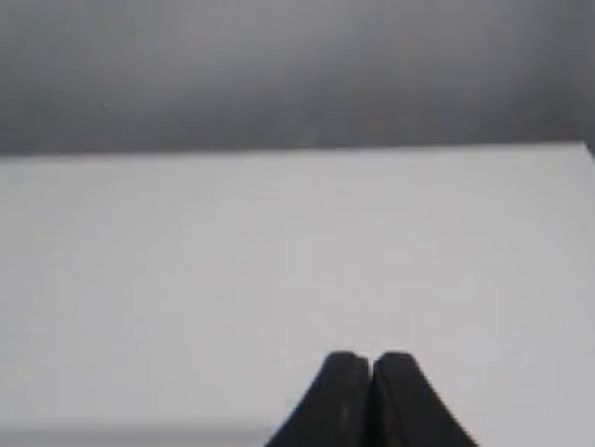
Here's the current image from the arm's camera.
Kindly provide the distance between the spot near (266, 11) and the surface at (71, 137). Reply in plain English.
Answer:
From the spot near (266, 11) to the surface at (71, 137) it is 24.3 cm.
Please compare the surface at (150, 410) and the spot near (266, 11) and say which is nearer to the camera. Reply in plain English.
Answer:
Checking the surface at (150, 410) against the spot near (266, 11), the one with less depth is the surface at (150, 410).
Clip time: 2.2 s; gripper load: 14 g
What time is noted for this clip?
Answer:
2.2 s
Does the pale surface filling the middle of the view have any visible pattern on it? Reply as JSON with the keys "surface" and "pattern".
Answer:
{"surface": "pale flat surface", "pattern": "none visible, looks plain"}
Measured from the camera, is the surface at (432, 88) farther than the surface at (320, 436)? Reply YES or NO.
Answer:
YES
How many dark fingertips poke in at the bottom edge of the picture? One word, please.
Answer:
Two
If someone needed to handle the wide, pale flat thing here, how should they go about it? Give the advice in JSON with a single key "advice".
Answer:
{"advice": "Touch it gently with clean hands or soft grips, and avoid scraping it with anything hard."}
